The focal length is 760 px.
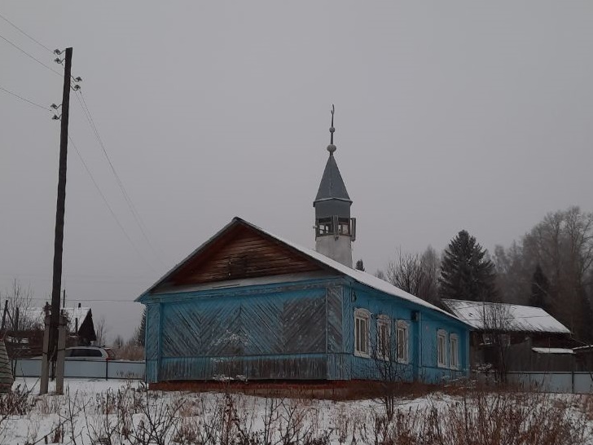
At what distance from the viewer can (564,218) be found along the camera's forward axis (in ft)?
223

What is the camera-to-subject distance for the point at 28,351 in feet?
127

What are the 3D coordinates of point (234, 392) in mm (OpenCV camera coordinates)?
(-1561, 4259, 19101)

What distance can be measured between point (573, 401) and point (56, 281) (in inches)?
540

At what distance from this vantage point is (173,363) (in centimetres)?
2290

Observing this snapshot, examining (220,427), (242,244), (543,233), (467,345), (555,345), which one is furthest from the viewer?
(543,233)

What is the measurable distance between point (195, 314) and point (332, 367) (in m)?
4.99

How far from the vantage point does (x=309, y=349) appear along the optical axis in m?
20.5

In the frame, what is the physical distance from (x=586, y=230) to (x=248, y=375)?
50310 millimetres

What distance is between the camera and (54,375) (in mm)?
25166

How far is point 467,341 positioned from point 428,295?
19699mm

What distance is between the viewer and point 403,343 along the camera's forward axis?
24959 mm

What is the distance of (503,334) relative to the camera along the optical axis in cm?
3557

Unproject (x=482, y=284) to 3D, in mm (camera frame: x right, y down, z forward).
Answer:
(15062, 4979, 61214)

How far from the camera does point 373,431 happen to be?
35.1 feet

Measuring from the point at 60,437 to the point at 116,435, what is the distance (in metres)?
0.69

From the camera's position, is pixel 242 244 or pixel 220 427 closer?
pixel 220 427

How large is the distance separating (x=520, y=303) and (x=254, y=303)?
5555 cm

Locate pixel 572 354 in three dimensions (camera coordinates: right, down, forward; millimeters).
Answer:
(14901, 7111, 40775)

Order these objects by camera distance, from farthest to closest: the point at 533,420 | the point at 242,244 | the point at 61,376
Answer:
the point at 242,244 → the point at 61,376 → the point at 533,420

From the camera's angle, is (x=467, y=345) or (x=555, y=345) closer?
(x=467, y=345)

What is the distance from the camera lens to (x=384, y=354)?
13352mm

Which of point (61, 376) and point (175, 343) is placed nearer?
point (61, 376)
